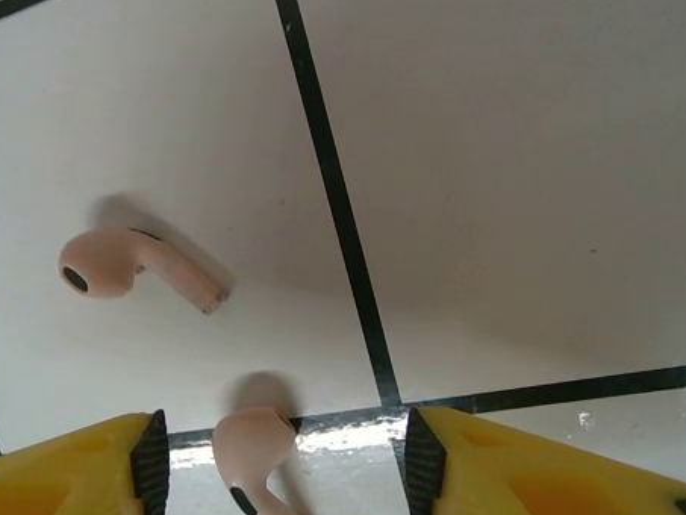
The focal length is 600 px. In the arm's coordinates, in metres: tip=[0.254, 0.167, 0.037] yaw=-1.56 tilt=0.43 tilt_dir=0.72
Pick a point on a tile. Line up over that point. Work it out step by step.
Tile: pixel (515, 155)
Going straight down, the gripper lands at: (324, 374)
Offset right in the image ≈ 0.034 m
Offset up in the image ≈ 0.043 m
Image right, in the arm's axes = (cos(yaw), sin(yaw)) = (cos(-1.56), sin(-1.56)) = (0.011, -1.000)
Image up, in the arm's axes = (-sin(yaw), cos(yaw)) = (1.000, 0.011)
Move = offset right × image right + offset up × image up = 0.034 × (0.011, -1.000) + 0.043 × (1.000, 0.011) = (0.043, -0.034) m
Target = tip + move = (0.254, 0.167) + (0.043, -0.034) = (0.297, 0.133) m
Distance to move = √(0.043² + (-0.034)²) = 0.055 m
Lined up before moving (within 0.02 m)? 0.055 ≥ 0.02, so no
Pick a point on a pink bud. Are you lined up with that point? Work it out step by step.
Pink bud: pixel (261, 470)
Going straight down, the gripper lands at: (324, 374)
Offset right in the image ≈ -0.011 m
Offset up in the image ≈ -0.019 m
Image right, in the arm's axes = (cos(yaw), sin(yaw)) = (cos(-1.56), sin(-1.56)) = (0.011, -1.000)
Image up, in the arm's axes = (-sin(yaw), cos(yaw)) = (1.000, 0.011)
Move = offset right × image right + offset up × image up = -0.011 × (0.011, -1.000) + (-0.019) × (1.000, 0.011) = (-0.019, 0.011) m
Target = tip + move = (0.254, 0.167) + (-0.019, 0.011) = (0.235, 0.178) m
Distance to move = √((-0.019)² + 0.011²) = 0.022 m
Lined up (within 0.02 m)? 0.022 ≥ 0.02, so no
